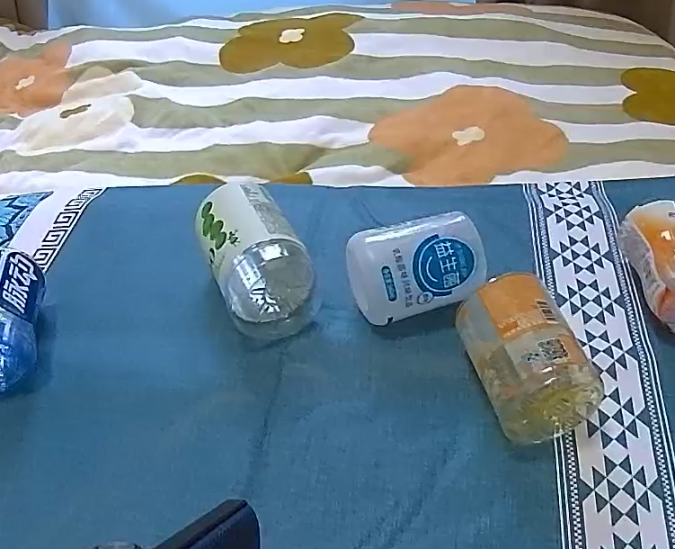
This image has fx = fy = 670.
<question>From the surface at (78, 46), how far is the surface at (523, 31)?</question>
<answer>87.6 cm</answer>
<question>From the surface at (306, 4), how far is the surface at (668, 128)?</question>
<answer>97.6 cm</answer>
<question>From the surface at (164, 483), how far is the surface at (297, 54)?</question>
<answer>91.4 cm</answer>
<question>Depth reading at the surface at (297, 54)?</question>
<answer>111.3 cm</answer>
